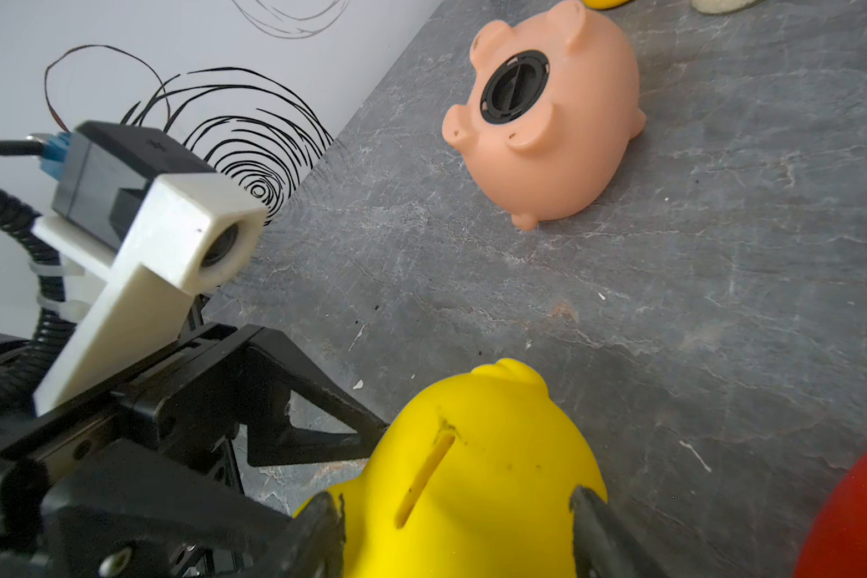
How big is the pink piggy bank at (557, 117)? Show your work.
True size ~ 11.6 cm
Edges: (488, 23), (607, 186)
Apparent size = sqrt((607 - 488)**2 + (186 - 23)**2) = 202 px
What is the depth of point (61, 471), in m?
0.112
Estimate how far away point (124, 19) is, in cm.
45.0
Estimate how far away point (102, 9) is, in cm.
43.7
